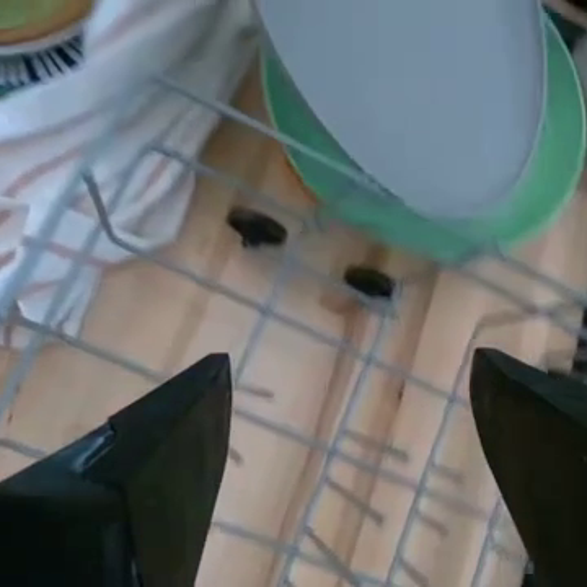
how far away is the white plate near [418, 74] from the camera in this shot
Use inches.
13.8

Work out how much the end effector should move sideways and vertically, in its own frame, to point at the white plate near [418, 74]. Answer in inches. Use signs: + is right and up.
+2.6, +2.7

